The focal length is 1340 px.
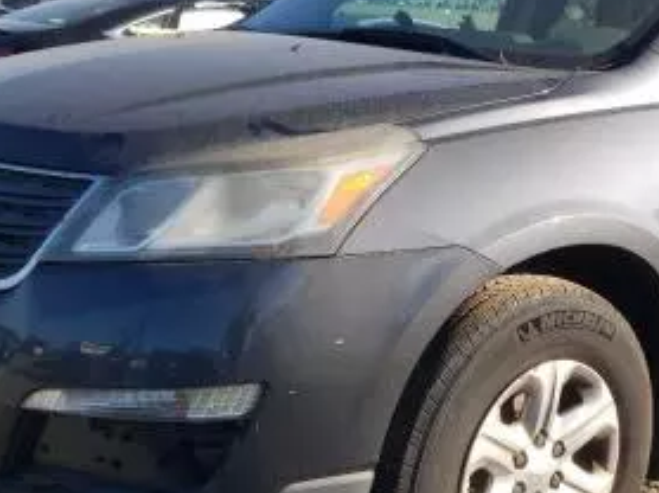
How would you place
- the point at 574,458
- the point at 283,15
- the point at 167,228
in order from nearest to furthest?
the point at 167,228 < the point at 574,458 < the point at 283,15

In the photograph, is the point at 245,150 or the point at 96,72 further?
the point at 96,72

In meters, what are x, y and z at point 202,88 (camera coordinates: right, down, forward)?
(-0.29, -0.36, 3.14)

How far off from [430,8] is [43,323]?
1.84 metres

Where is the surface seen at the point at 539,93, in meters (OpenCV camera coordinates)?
(0.50, -0.36, 3.17)

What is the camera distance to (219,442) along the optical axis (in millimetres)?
2675

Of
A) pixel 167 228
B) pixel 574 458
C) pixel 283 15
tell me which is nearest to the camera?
pixel 167 228

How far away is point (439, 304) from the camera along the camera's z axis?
283 centimetres

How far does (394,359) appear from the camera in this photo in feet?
9.10

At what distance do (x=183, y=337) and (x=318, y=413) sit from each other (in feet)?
1.02

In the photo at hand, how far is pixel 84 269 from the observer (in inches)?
106

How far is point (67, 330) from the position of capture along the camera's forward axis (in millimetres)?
2679

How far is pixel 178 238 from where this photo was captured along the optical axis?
2.71 metres

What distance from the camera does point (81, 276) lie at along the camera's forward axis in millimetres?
2699

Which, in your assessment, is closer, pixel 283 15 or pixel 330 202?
pixel 330 202

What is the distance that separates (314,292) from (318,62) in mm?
955

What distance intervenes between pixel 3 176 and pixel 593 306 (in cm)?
135

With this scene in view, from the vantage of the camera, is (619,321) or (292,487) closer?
(292,487)

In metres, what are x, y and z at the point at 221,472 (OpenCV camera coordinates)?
(-0.21, 0.45, 2.68)

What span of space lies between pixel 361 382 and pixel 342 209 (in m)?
0.35

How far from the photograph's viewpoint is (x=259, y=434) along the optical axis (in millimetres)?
2669

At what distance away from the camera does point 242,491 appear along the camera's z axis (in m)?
2.69

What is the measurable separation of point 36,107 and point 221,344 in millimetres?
788
